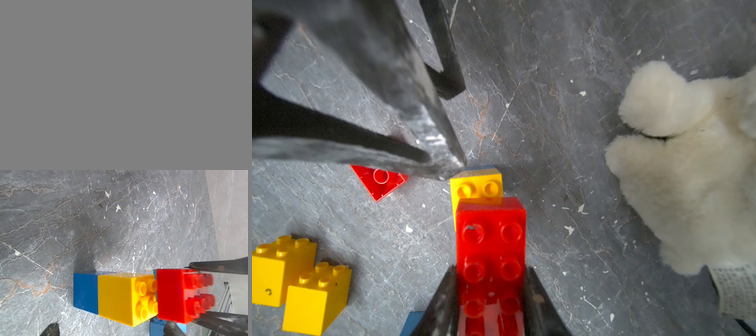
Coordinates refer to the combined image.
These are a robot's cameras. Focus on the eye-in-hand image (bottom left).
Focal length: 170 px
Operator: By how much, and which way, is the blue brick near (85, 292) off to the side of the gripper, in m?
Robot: 0.025 metres left
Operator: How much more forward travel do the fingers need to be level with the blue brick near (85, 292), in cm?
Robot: 6.0 centimetres
